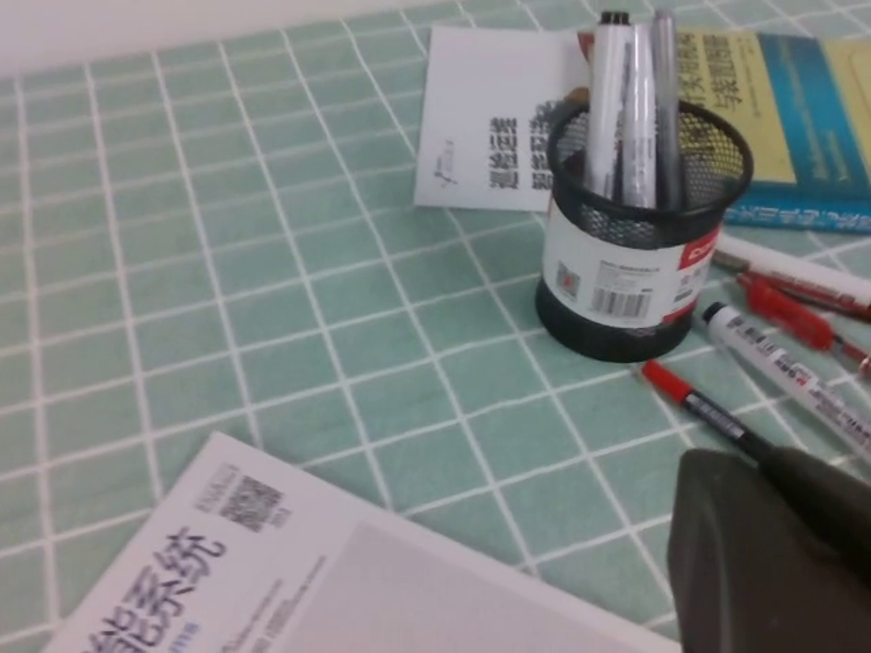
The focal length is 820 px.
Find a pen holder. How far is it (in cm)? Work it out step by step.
Location: (623, 268)
Edge pixels: (548, 223), (716, 237)
Size in the image = sqrt((716 - 548)^2 + (237 - 223)^2) = 169 px
True size: about 7.7 cm
Depth = focal length * true size / size in the image = 820 * 7.7 / 169 = 37.4 cm
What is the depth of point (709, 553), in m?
0.095
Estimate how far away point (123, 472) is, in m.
0.388
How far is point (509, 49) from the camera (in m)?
0.644
